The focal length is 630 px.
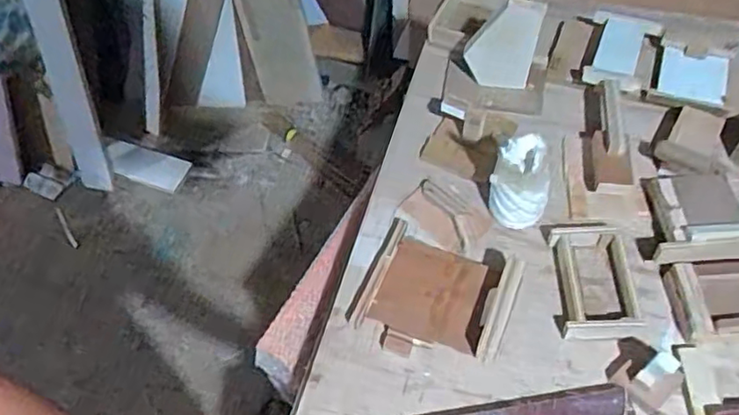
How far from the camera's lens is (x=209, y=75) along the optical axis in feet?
6.19

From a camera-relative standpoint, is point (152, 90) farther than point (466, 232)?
Yes

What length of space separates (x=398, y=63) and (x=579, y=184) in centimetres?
117.3

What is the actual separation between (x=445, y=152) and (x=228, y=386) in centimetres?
87.7

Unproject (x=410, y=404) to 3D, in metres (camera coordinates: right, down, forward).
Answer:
(0.041, 0.195, 0.619)

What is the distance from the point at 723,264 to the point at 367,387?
1.289 ft

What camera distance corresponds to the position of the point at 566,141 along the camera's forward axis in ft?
2.66

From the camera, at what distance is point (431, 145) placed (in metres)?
0.79

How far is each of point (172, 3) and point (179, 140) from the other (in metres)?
0.39

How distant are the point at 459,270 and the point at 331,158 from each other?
3.638ft

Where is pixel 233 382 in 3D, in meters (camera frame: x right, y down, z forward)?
(-0.300, 0.388, 1.403)

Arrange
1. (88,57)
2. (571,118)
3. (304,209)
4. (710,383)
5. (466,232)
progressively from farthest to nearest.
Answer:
(88,57) > (304,209) > (571,118) > (466,232) > (710,383)

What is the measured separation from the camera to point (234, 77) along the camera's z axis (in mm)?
1865

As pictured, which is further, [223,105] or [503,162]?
[223,105]

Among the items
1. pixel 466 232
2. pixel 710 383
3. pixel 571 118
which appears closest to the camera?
pixel 710 383

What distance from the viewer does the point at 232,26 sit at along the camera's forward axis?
1.82 metres

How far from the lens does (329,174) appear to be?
172.4 centimetres

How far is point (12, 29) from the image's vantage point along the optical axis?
1.63 m

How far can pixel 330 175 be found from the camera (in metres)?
1.72

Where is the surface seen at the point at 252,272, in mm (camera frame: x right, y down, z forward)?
(-292, 163, 1592)

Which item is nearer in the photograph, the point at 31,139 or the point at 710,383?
the point at 710,383

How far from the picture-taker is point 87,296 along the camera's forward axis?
1.64 m

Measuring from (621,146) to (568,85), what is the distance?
0.13 metres
